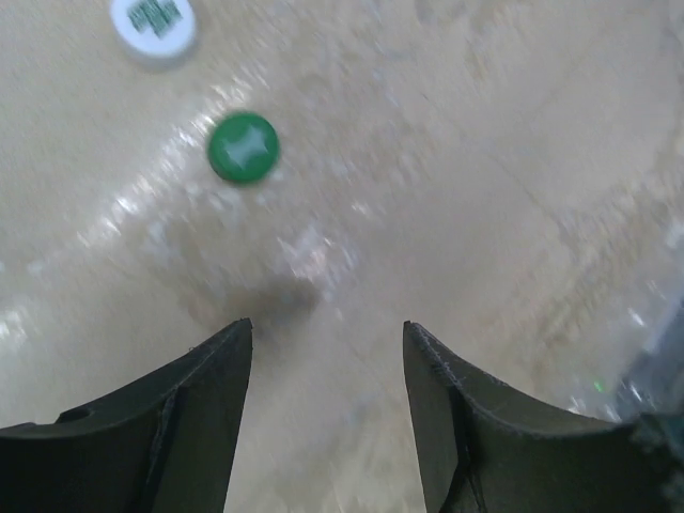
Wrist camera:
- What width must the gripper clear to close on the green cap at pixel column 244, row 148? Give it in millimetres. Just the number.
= 30
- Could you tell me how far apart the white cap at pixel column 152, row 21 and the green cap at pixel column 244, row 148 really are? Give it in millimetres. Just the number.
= 55
